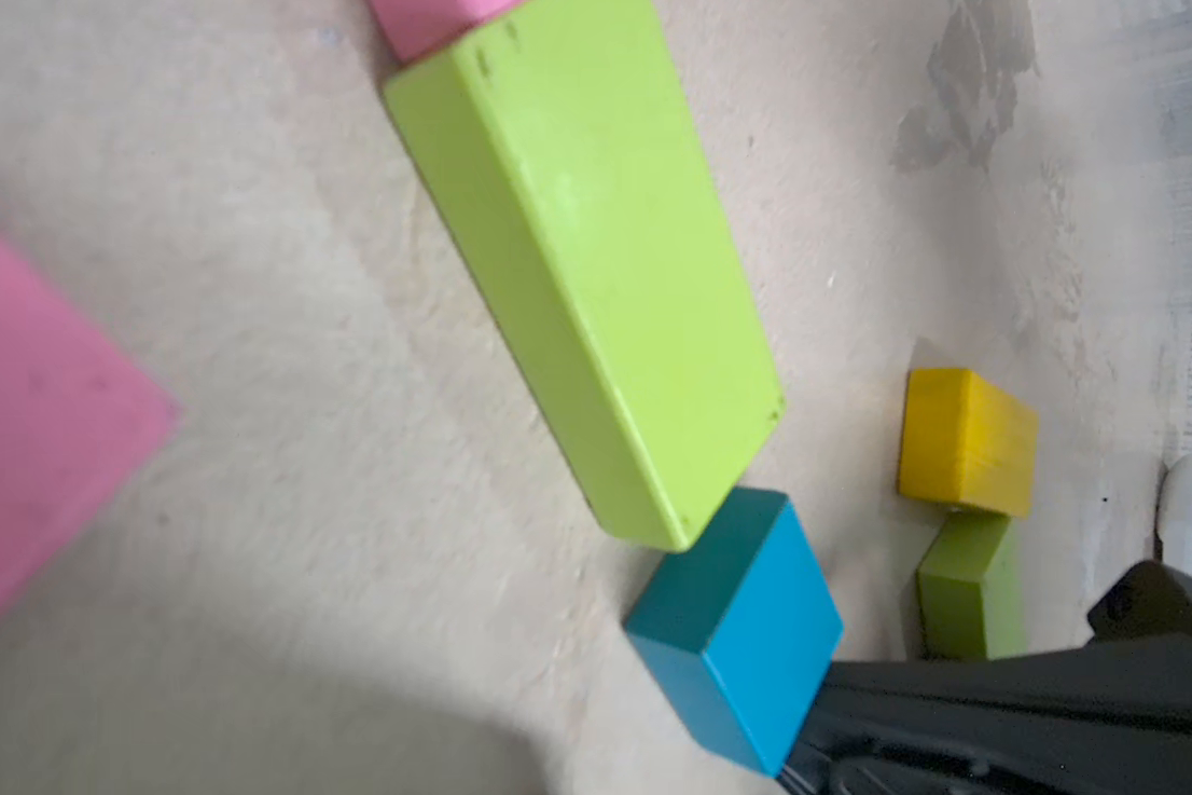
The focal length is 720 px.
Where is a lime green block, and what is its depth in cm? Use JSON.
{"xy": [545, 124], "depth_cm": 7.0}
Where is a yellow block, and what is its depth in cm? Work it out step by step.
Location: (970, 429)
Endpoints: (962, 504), (977, 374)
Size in pixels = √((977 − 962)² + (504 − 374)²) = 131 px
Real size ≈ 2.8 cm
Depth = focal length × real size / size in pixels = 720 × 2.8 / 131 = 15.4 cm
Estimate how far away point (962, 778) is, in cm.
11.3
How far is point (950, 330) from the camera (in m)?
0.183
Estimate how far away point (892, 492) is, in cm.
16.3
